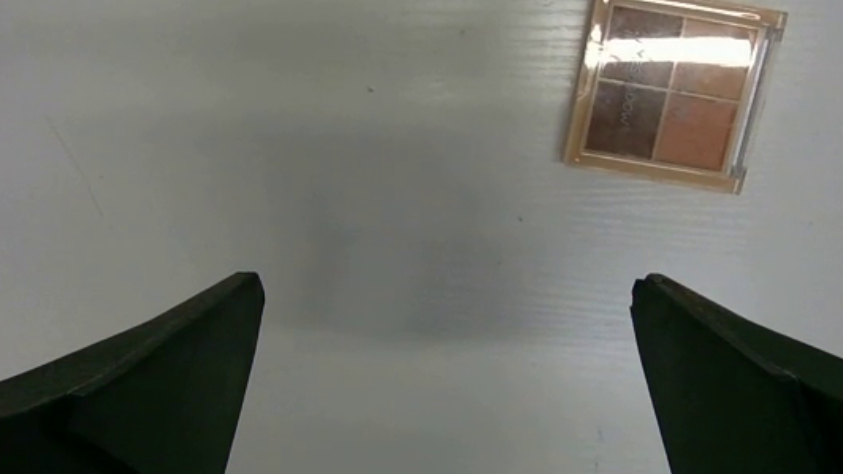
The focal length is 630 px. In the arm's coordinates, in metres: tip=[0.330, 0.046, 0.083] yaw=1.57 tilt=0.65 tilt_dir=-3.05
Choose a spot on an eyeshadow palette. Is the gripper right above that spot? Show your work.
Eyeshadow palette: at (672, 75)
Going straight down, the gripper lands at: (465, 197)
Error right in the picture ≈ 0.076 m
Error up in the picture ≈ 0.047 m
Picture right, in the arm's axes = (cos(yaw), sin(yaw)) = (cos(1.57), sin(1.57)) = (0.001, 1.000)
Picture up, in the arm's axes = (-sin(yaw), cos(yaw)) = (-1.000, 0.001)
Move = error right × picture right + error up × picture up = 0.076 × (0.001, 1.000) + 0.047 × (-1.000, 0.001) = (-0.047, 0.076) m
New position = tip + move = (0.330, 0.046) + (-0.047, 0.076) = (0.283, 0.122) m
Distance to move = √((-0.047)² + 0.076²) = 0.089 m
Lined up (within 0.02 m)? 0.089 ≥ 0.02, so no
